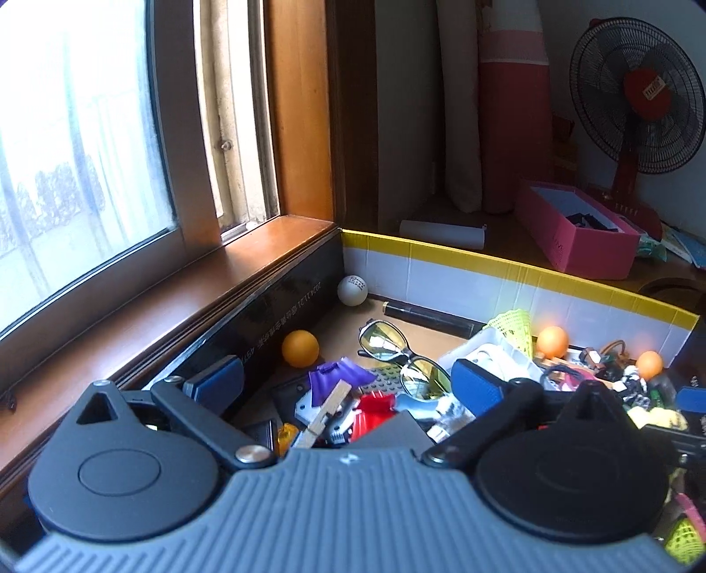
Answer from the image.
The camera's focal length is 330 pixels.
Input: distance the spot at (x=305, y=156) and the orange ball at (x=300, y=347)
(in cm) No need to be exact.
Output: 25 cm.
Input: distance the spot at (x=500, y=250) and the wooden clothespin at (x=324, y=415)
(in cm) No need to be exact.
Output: 47 cm.
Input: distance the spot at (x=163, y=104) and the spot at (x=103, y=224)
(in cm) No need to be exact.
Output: 14 cm.
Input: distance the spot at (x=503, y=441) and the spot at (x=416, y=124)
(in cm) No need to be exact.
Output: 63 cm.
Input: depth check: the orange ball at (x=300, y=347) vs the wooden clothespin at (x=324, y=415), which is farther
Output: The orange ball.
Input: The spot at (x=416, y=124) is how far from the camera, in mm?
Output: 581 mm.
